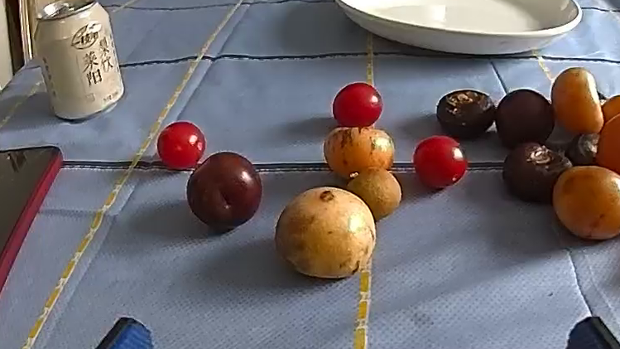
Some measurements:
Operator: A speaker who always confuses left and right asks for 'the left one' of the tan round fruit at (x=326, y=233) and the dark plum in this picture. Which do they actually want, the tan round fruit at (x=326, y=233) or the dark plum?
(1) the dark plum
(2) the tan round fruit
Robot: (2) the tan round fruit
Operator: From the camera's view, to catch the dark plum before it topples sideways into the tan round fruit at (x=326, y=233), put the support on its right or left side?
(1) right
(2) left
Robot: (1) right
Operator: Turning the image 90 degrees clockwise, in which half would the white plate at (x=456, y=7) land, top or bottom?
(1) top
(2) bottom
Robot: (2) bottom
